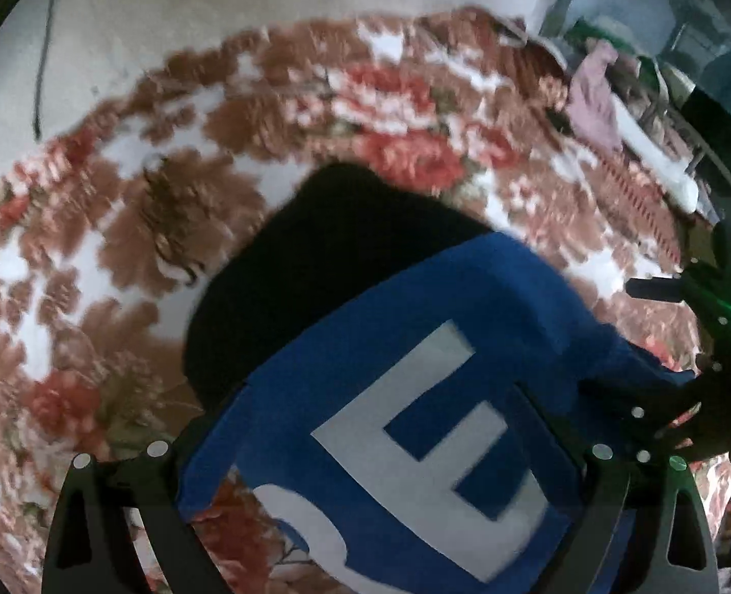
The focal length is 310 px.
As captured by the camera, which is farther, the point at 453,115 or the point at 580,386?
the point at 453,115

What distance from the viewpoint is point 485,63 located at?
1.770 ft

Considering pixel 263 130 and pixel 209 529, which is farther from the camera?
pixel 263 130

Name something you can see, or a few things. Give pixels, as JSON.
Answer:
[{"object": "floral bedspread", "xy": [94, 280]}, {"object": "blue garment", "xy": [425, 422]}]

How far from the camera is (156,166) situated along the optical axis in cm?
32.7

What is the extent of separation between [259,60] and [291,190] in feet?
0.95

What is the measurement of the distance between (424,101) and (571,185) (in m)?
0.29

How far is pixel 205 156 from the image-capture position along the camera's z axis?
0.35 metres

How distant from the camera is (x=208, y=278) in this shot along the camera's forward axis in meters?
0.28

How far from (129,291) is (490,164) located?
497 millimetres

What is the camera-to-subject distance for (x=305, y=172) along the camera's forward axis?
0.36 metres

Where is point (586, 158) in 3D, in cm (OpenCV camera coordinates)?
(47.8, -30.4, 50.3)

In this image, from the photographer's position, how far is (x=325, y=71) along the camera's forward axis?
0.42 meters

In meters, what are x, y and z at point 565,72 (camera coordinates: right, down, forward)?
(0.550, -0.635, 0.565)

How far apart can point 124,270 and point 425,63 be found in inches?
24.70

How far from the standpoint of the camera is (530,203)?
38.8 centimetres

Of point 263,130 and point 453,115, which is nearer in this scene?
point 263,130

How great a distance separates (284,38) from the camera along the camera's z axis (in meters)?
0.39
